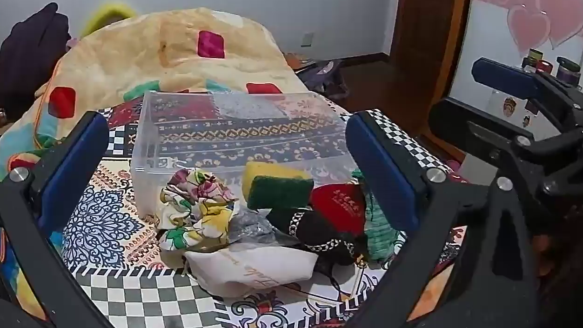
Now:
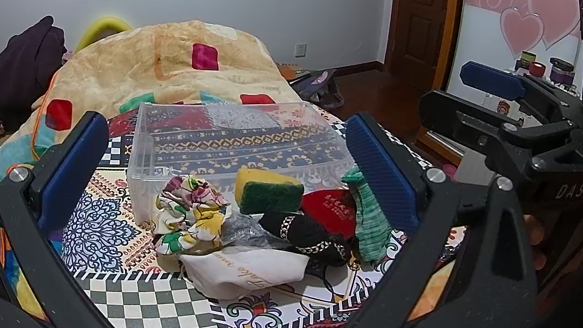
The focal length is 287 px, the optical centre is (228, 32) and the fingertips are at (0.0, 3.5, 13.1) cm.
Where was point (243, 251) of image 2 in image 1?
[250, 249]
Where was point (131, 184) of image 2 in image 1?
[134, 175]
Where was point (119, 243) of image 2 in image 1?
[121, 237]
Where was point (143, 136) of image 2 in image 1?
[147, 126]
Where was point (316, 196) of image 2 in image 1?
[325, 190]
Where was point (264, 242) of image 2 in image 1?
[271, 238]
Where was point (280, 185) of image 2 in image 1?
[290, 179]
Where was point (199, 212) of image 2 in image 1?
[205, 208]
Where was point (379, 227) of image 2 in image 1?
[388, 224]
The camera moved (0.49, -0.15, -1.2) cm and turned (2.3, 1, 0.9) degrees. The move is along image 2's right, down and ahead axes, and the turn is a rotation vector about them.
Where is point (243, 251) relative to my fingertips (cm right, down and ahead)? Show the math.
Same point in image 1: (250, 249)
Lens distortion: too large to triangulate
Depth by eye ≈ 18.4 cm
Right of the camera ≈ 1.3 cm
Down from the camera ≈ 18.0 cm
Offset = (right, down, depth) − fingertips = (1.3, 18.0, 18.4) − (0.0, 3.5, 13.1) = (1.3, 14.5, 5.3) cm
Between the fingers? no
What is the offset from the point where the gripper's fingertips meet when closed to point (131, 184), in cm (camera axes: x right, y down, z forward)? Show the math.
Same point in image 1: (134, 175)
Lens distortion: too large to triangulate
Depth by eye ≈ 23.3 cm
Right of the camera ≈ -9.2 cm
Down from the camera ≈ 14.4 cm
Offset = (right, down, depth) − fingertips = (-9.2, 14.4, 23.3) − (0.0, 3.5, 13.1) = (-9.2, 10.9, 10.2) cm
Between the fingers? no
